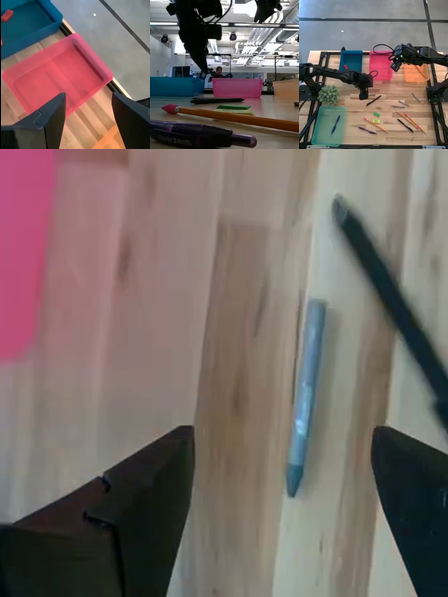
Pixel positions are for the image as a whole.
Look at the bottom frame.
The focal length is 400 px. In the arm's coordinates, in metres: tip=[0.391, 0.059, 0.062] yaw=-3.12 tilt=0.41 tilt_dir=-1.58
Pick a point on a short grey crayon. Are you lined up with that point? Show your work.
Short grey crayon: at (306, 393)
Spot straight below the gripper: (275, 427)
Offset right in the picture ≈ 0.014 m
Offset up in the picture ≈ 0.016 m
Picture right, in the arm's axes = (cos(yaw), sin(yaw)) = (cos(-3.12), sin(-3.12)) = (-1.000, -0.022)
Picture up, in the arm's axes = (-sin(yaw), cos(yaw)) = (0.022, -1.000)
Move = offset right × picture right + offset up × picture up = 0.014 × (-1.000, -0.022) + 0.016 × (0.022, -1.000) = (-0.014, -0.016) m
Goal = tip + move = (0.391, 0.059) + (-0.014, -0.016) = (0.377, 0.043) m
Distance to move = √((-0.014)² + (-0.016)²) = 0.021 m
Lined up (within 0.02 m)? 0.021 ≥ 0.02, so no
